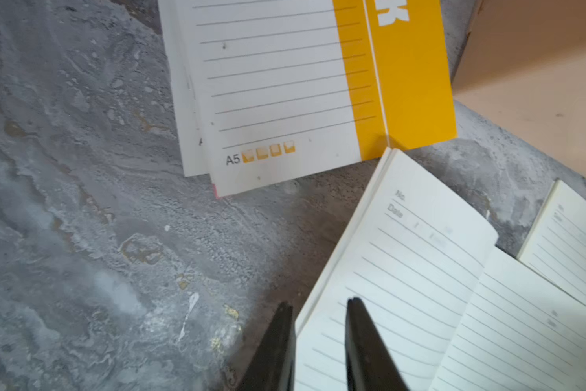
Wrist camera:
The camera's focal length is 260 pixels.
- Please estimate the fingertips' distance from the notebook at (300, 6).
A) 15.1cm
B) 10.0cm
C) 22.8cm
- A) 15.1cm
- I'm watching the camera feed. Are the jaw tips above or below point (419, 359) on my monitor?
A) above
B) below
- A) above
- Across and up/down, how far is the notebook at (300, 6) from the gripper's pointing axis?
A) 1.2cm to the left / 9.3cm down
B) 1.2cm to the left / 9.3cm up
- B) 1.2cm to the left / 9.3cm up
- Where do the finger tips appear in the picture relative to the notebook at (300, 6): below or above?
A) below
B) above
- A) below
